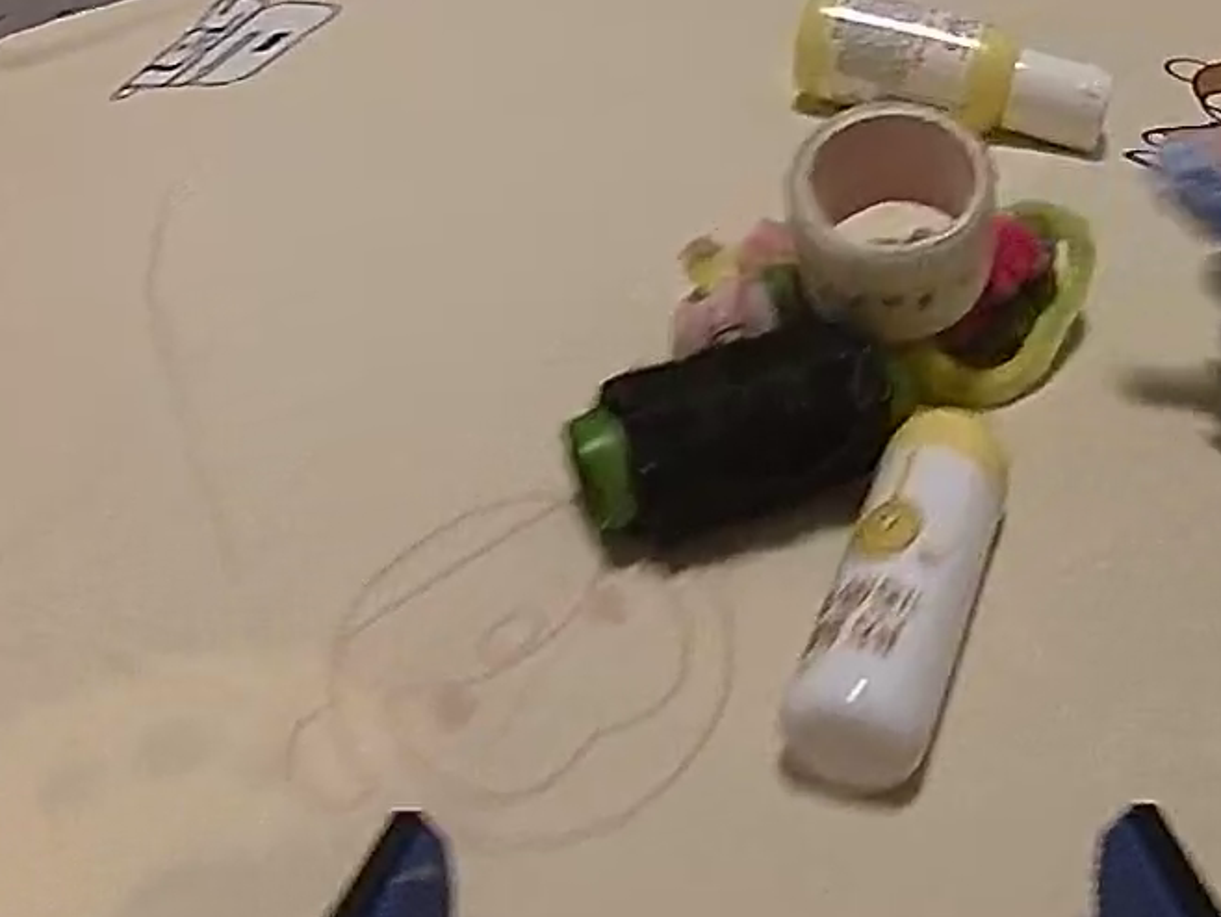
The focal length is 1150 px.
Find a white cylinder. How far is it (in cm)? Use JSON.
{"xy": [874, 674], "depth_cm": 14.3}
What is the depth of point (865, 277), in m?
0.17
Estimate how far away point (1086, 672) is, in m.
0.16
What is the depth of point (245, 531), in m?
0.18
